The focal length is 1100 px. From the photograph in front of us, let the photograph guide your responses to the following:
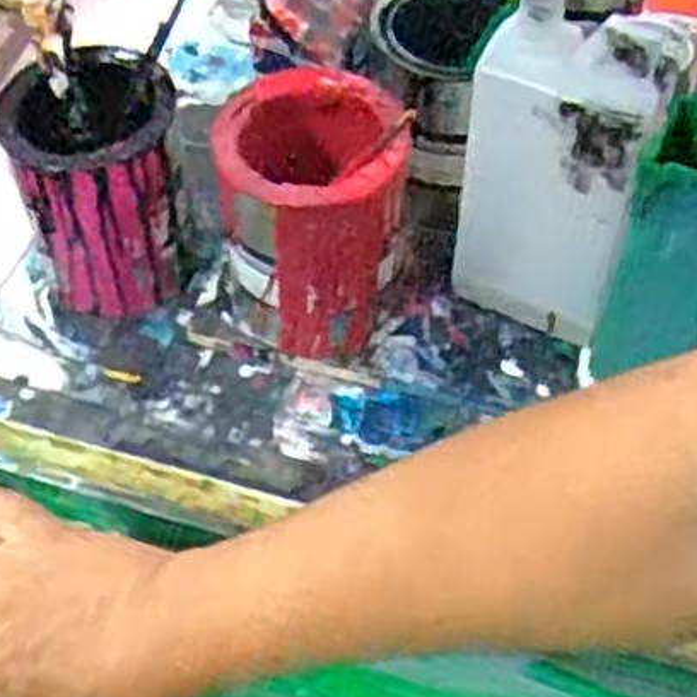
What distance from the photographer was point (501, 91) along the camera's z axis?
56.0cm

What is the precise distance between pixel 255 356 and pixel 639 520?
37.7cm

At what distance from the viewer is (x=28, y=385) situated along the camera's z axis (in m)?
0.700

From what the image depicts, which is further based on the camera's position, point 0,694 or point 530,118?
point 530,118

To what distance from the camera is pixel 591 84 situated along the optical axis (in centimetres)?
55.6

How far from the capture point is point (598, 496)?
0.376m

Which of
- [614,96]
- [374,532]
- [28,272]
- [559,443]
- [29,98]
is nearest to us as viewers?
[559,443]

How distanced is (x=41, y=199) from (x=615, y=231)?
1.095 feet

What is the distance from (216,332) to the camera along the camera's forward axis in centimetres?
70.8

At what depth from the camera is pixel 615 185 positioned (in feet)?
1.909

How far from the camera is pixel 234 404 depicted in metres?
0.693

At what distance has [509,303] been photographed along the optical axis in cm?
67.8

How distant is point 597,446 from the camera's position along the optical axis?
379 millimetres

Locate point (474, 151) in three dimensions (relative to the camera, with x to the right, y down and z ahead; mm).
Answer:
(69, -108, 597)

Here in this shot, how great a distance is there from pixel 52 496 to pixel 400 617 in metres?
0.270

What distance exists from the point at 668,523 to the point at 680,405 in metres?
0.037

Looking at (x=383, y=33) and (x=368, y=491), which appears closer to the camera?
(x=368, y=491)

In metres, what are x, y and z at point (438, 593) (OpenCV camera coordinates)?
(0.032, 0.087, 0.415)

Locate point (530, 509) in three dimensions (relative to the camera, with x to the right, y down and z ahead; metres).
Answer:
(0.063, 0.055, 0.395)

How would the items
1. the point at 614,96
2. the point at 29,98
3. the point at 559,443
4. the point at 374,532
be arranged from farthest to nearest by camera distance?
the point at 29,98
the point at 614,96
the point at 374,532
the point at 559,443

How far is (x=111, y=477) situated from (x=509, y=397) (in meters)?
0.239

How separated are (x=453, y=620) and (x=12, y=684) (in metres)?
0.184
